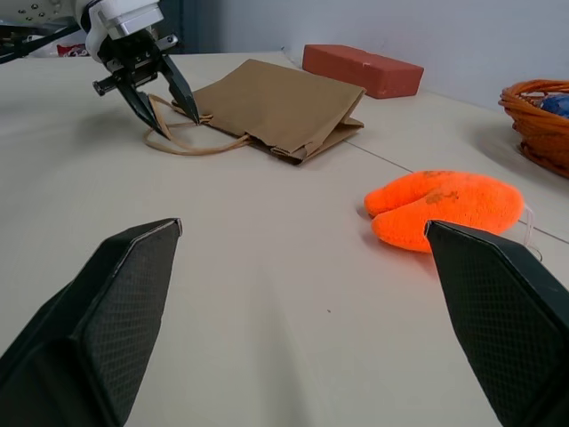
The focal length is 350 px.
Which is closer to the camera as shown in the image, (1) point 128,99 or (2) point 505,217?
(2) point 505,217

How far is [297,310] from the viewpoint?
0.660 ft

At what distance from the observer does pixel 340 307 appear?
0.206 meters

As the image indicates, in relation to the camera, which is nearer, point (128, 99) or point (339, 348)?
point (339, 348)

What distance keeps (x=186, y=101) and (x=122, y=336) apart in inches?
13.05

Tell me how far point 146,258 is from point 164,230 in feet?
0.045

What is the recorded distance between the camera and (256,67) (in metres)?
0.476

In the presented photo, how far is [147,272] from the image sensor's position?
0.076 m

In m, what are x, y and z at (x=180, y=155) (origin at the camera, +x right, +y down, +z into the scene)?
(-0.096, -0.056, 0.340)

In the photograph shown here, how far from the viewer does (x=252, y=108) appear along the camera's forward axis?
1.351 ft

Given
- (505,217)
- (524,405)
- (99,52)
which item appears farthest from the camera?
(99,52)

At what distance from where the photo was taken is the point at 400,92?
66.8 cm

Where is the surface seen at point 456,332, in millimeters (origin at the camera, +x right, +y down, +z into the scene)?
(43, 29, 84)

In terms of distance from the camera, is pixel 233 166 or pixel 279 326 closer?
pixel 279 326

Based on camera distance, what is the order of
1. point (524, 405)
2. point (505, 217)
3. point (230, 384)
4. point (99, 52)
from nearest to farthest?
point (524, 405), point (230, 384), point (505, 217), point (99, 52)

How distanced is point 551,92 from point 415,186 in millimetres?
416

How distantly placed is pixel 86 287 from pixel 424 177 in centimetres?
24.7

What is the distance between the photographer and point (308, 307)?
20.4cm

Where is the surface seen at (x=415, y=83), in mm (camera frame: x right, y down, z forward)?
(269, -258, 694)

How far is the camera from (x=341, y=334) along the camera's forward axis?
18.9cm

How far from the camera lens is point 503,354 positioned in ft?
0.219

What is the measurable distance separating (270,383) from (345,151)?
29.2 cm

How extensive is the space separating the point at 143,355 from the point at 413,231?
7.84 inches
